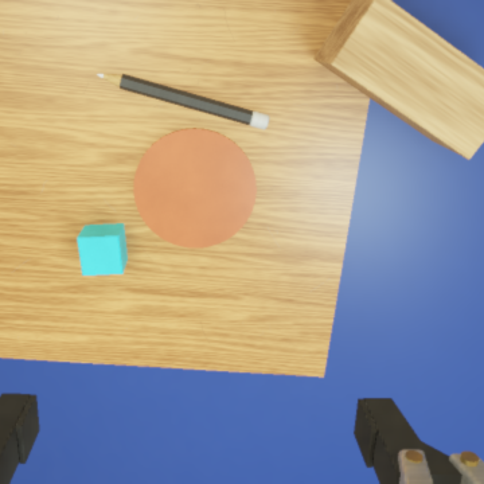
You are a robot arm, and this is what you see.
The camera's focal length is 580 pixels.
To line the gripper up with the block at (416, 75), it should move 13.1 cm to the right and 9.4 cm up.
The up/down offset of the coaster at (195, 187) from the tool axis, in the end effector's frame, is 1.0 cm up.
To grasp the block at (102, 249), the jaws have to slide left.
